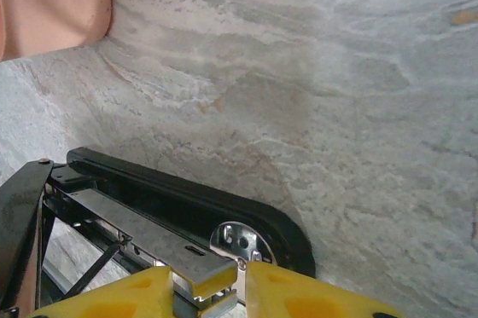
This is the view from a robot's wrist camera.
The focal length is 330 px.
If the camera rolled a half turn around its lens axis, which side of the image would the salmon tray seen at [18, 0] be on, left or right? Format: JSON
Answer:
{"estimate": "right"}
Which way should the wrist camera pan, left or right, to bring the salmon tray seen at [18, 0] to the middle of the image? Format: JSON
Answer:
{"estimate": "left"}
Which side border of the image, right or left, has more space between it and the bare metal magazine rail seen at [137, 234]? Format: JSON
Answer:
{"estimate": "right"}
